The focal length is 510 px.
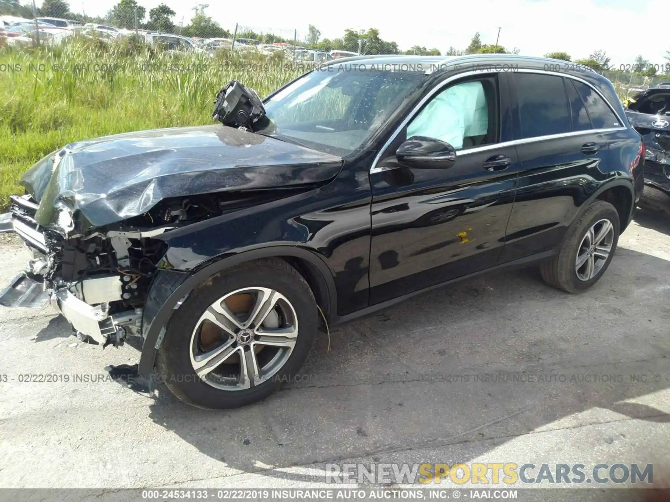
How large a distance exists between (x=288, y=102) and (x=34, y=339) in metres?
2.47

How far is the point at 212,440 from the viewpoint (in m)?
2.62

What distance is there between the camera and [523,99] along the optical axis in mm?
3727

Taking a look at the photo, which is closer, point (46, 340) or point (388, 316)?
point (46, 340)

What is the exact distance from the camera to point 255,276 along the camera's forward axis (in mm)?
2615

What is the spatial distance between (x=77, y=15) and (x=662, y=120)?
1191 cm

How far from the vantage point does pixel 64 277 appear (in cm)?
251

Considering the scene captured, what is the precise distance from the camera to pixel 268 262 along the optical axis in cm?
269

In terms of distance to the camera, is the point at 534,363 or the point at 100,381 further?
the point at 534,363

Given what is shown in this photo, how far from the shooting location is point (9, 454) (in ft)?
7.98

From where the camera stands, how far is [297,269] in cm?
289

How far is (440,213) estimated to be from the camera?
10.7 ft

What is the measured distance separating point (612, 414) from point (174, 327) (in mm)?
2600

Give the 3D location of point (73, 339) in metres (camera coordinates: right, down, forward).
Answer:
(-1.71, 0.58, 3.32)

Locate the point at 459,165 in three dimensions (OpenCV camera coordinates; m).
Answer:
(0.81, -0.56, 3.32)

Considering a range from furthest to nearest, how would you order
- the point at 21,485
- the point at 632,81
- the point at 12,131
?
the point at 632,81 → the point at 12,131 → the point at 21,485

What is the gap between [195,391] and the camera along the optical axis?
2.65m

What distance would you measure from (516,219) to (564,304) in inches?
46.2

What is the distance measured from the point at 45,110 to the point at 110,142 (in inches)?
196

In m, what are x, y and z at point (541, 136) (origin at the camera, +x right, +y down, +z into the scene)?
(1.55, -0.86, 3.81)

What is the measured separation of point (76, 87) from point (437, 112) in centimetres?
704

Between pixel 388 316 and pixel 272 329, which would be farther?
pixel 388 316

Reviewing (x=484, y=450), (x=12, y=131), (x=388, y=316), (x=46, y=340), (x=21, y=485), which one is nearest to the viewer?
(x=21, y=485)
